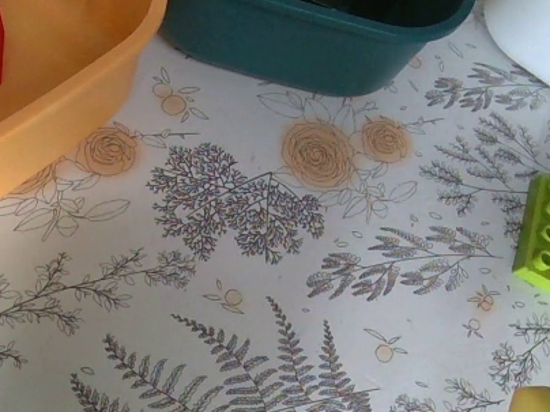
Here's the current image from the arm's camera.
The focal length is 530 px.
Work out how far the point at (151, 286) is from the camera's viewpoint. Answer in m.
~0.223 m

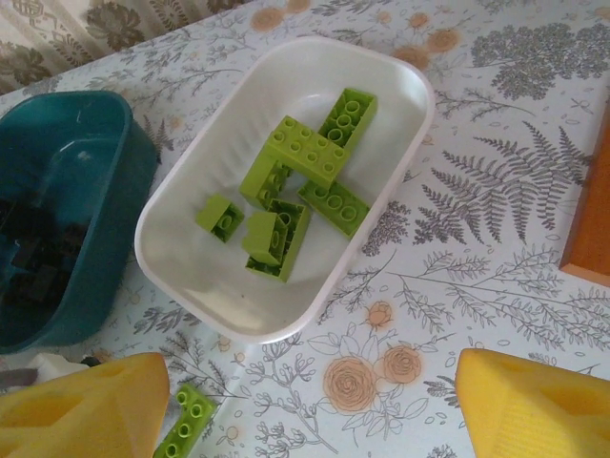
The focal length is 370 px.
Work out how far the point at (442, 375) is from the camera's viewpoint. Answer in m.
~0.264 m

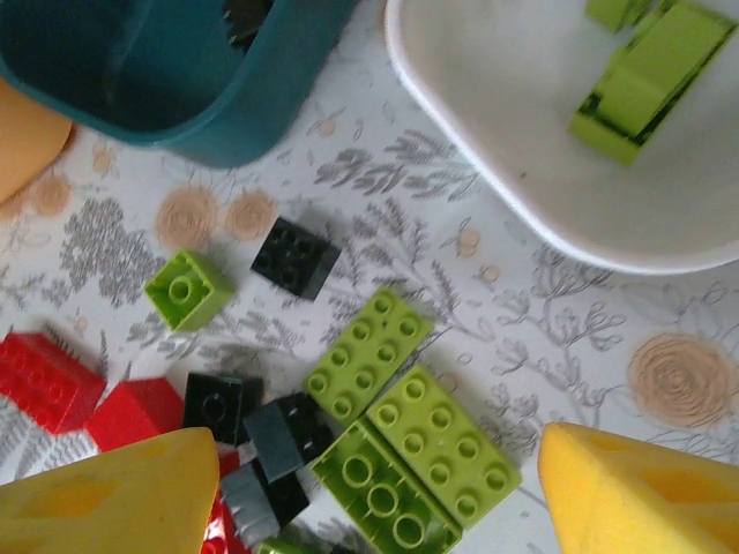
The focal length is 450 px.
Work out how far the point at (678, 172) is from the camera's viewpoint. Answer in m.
~0.196 m

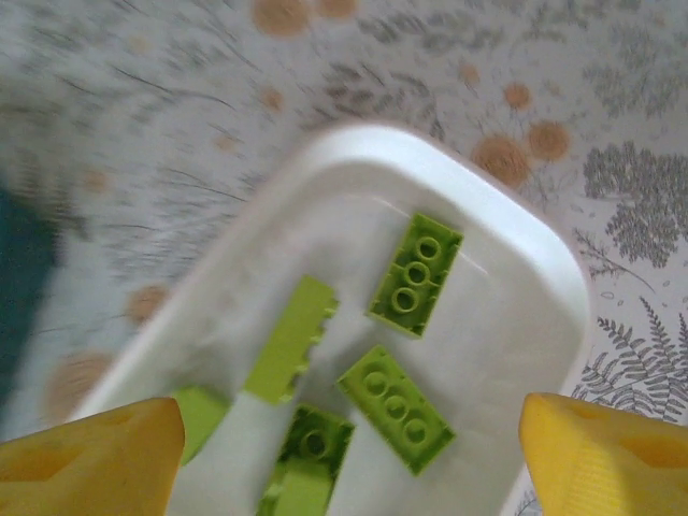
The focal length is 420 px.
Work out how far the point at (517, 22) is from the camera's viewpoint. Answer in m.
~0.310 m

